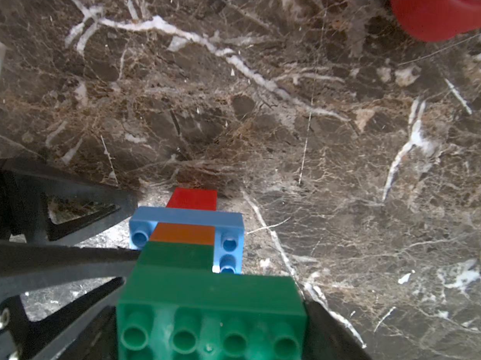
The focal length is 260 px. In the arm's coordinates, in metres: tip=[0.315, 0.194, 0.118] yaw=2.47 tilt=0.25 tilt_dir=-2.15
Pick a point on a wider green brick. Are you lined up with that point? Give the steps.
Wider green brick: pixel (211, 336)
Going straight down, the gripper lands at: (213, 317)
Gap right in the picture ≈ 0.000 m
Gap up in the picture ≈ 0.001 m
Picture right, in the arm's axes = (cos(yaw), sin(yaw)) = (cos(2.47), sin(2.47)) = (-0.783, 0.622)
Picture up, in the arm's axes = (-sin(yaw), cos(yaw)) = (-0.622, -0.783)
Move = gap right * picture right + gap up * picture up = 0.000 * (-0.783, 0.622) + 0.001 * (-0.622, -0.783) = (-0.001, -0.001) m
New position = tip + move = (0.315, 0.194) + (-0.001, -0.001) = (0.314, 0.193) m
Distance to move = sqrt((-0.001)^2 + (-0.001)^2) = 0.001 m
Lined up (within 0.02 m)? 0.001 < 0.02, so yes
